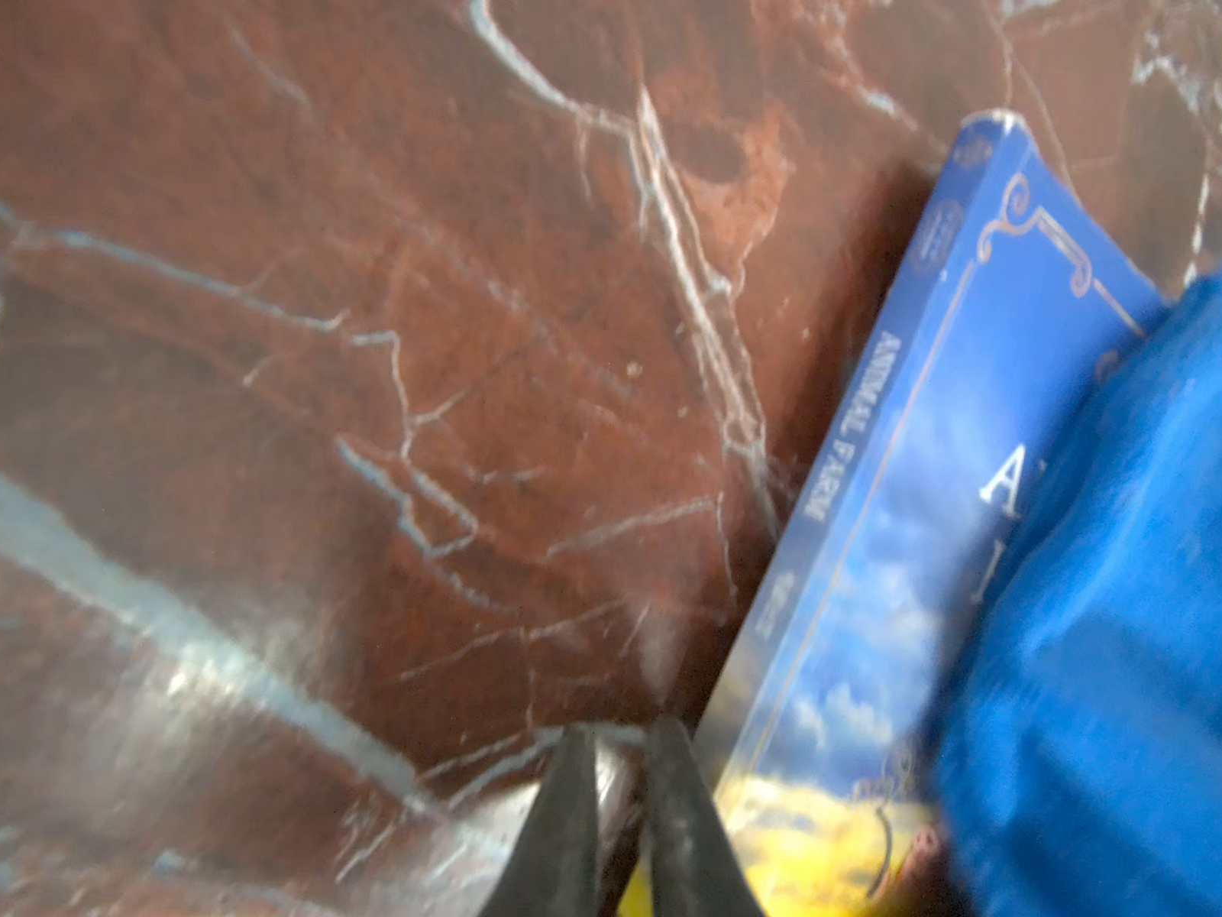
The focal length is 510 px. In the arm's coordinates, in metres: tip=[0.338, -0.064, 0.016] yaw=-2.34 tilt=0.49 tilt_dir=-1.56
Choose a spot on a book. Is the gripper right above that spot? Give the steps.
Book: pixel (1016, 310)
Going straight down, the gripper lands at: (613, 724)
Offset right in the picture ≈ 0.083 m
Offset up in the picture ≈ 0.075 m
Picture right, in the arm's axes = (cos(yaw), sin(yaw)) = (cos(-2.34), sin(-2.34)) = (-0.696, -0.718)
Picture up, in the arm's axes = (-sin(yaw), cos(yaw)) = (0.718, -0.696)
Move = offset right × picture right + offset up × picture up = 0.083 × (-0.696, -0.718) + 0.075 × (0.718, -0.696) = (-0.004, -0.112) m
Goal = tip + move = (0.338, -0.064) + (-0.004, -0.112) = (0.334, -0.176) m
Distance to move = √((-0.004)² + (-0.112)²) = 0.112 m
Lined up (within 0.02 m)? 0.112 ≥ 0.02, so no
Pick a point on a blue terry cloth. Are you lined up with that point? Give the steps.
Blue terry cloth: pixel (1128, 647)
Going straight down, the gripper lands at: (613, 724)
Offset right in the picture ≈ 0.127 m
Offset up in the picture ≈ 0.001 m
Picture right, in the arm's axes = (cos(yaw), sin(yaw)) = (cos(-2.34), sin(-2.34)) = (-0.696, -0.718)
Picture up, in the arm's axes = (-sin(yaw), cos(yaw)) = (0.718, -0.696)
Move = offset right × picture right + offset up × picture up = 0.127 × (-0.696, -0.718) + 0.001 × (0.718, -0.696) = (-0.088, -0.092) m
Goal = tip + move = (0.338, -0.064) + (-0.088, -0.092) = (0.250, -0.156) m
Distance to move = √((-0.088)² + (-0.092)²) = 0.127 m
Lined up (within 0.02 m)? 0.127 ≥ 0.02, so no
